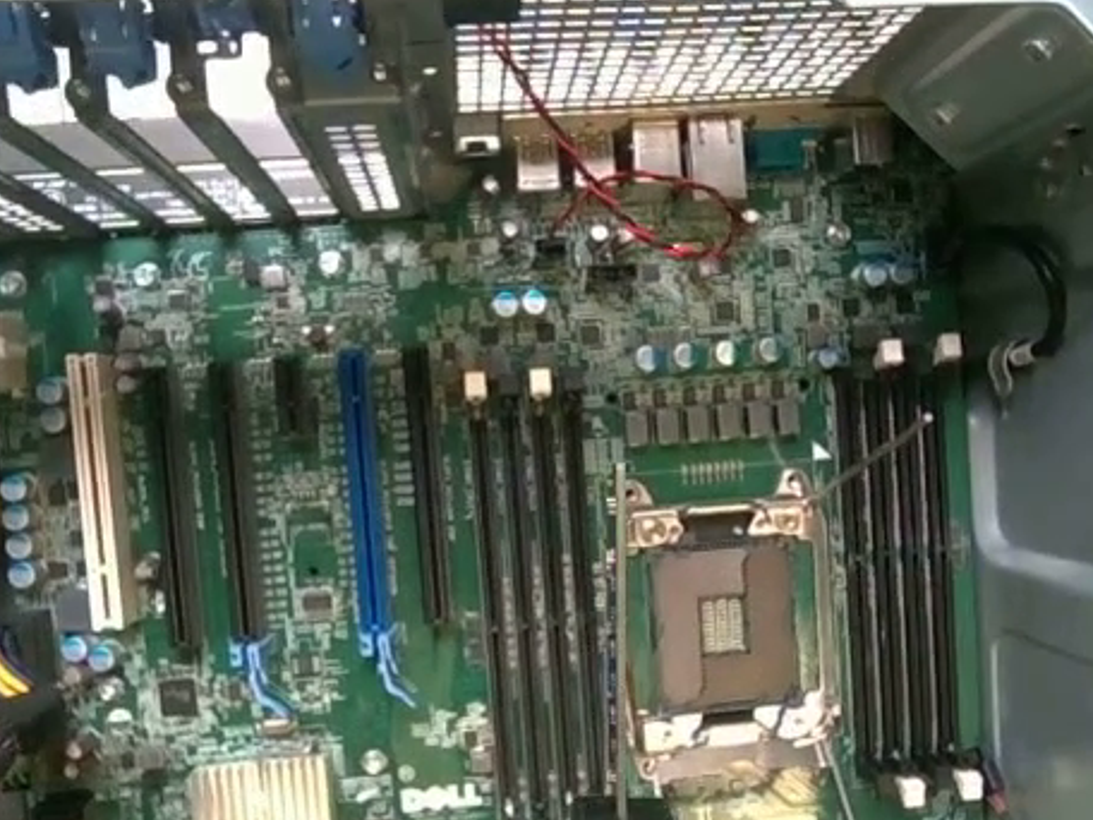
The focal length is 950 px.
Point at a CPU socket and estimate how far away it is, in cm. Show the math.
Position in the image: (732, 631)
Endpoints: (725, 505), (738, 764)
Apparent size = √((738 − 725)² + (764 − 505)²) = 259 px
Real size ≈ 8.7 cm
Depth = focal length × real size ÷ apparent size = 950 × 8.7 ÷ 259 = 31.9 cm
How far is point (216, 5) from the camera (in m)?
0.18
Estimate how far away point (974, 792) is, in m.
0.31
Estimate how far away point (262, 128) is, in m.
0.21
